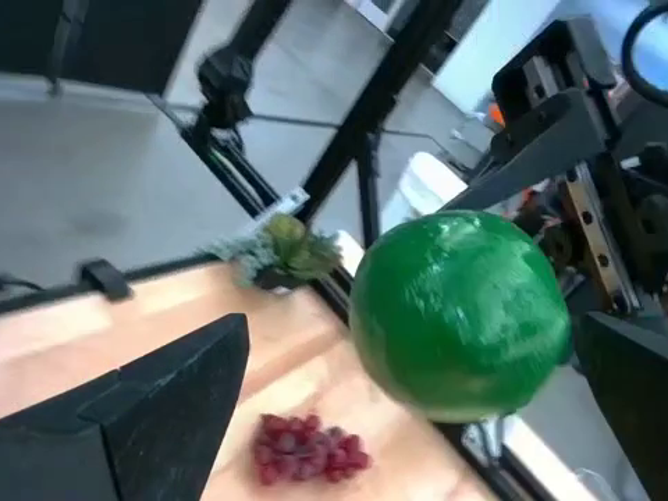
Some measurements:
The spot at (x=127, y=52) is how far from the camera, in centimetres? 225.3
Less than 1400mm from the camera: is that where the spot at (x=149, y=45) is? Nope
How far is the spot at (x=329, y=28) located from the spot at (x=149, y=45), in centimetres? 359.9
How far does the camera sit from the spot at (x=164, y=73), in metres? 2.491
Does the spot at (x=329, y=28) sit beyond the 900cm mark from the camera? Nope
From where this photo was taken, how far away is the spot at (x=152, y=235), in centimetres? 185.9
